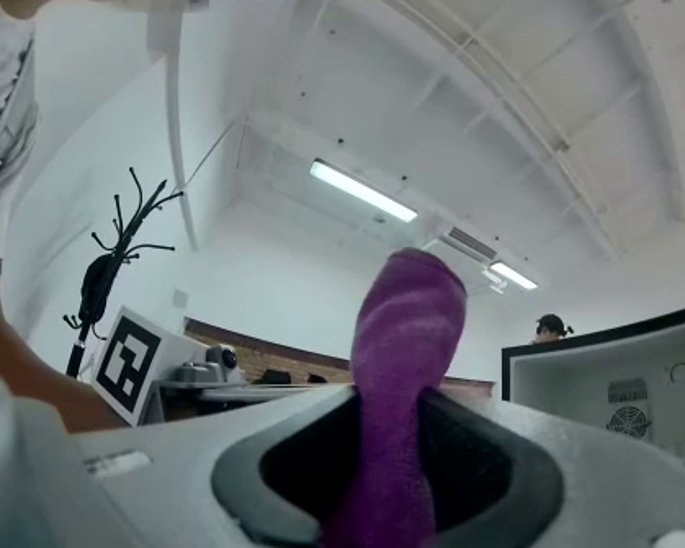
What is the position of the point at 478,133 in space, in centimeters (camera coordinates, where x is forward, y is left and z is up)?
(212.9, -139.8, 151.2)

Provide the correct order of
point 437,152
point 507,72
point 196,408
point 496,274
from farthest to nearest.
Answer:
point 496,274 > point 437,152 > point 507,72 > point 196,408

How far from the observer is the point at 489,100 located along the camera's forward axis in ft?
5.649

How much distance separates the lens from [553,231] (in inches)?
115.03

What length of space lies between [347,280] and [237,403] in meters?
3.644

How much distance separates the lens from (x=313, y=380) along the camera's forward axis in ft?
8.825

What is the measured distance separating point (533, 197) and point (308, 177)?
9.888ft

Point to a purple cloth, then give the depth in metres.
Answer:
(404, 334), 0.105 metres

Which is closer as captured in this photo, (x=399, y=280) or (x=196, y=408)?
(x=399, y=280)

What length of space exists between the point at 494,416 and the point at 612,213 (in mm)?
4447

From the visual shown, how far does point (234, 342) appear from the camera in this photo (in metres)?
3.020

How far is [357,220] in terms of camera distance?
3532 mm

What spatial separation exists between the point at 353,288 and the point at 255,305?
4.691 feet

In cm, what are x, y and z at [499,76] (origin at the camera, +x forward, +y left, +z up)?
(152.6, -132.4, 178.4)

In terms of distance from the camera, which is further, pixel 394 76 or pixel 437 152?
pixel 437 152

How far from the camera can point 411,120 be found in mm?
2247

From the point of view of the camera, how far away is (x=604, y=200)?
6.938 ft

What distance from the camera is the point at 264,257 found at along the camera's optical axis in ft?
11.211
